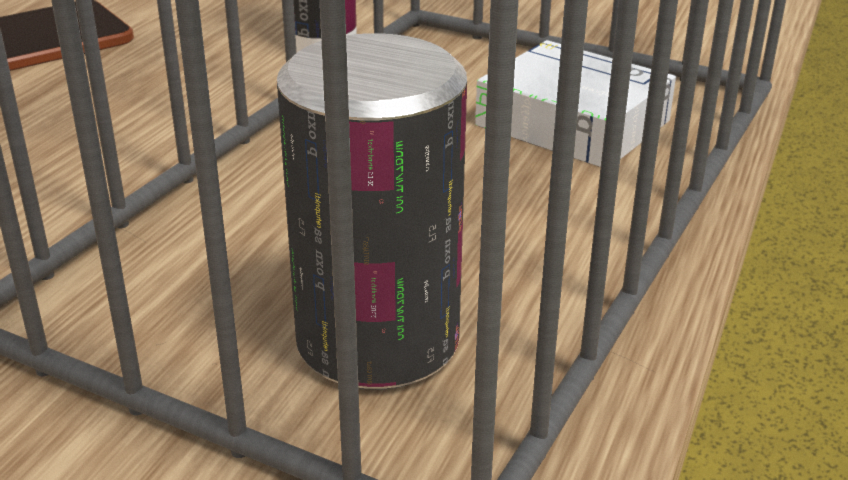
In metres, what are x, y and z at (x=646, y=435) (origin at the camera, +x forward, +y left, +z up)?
(0.390, -0.081, -0.072)

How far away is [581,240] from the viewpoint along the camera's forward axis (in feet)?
1.645

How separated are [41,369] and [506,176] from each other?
0.753 feet

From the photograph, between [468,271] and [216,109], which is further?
[216,109]

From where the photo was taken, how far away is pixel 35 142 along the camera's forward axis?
581mm

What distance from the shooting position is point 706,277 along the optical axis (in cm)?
47.6

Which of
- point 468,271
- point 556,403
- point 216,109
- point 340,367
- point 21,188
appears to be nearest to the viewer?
point 340,367

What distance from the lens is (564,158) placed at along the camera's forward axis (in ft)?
1.027

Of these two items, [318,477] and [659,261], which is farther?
[659,261]

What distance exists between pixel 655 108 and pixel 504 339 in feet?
0.366

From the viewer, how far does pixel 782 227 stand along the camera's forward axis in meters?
2.034

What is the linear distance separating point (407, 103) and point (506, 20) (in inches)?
4.14

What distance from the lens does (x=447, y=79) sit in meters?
0.359

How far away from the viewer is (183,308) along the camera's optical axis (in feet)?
1.490

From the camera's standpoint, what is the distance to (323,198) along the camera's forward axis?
1.197ft

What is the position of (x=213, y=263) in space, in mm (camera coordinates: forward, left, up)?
(334, 66, -7)

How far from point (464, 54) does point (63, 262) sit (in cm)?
31.1

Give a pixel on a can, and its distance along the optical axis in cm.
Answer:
(388, 205), 36.2 cm
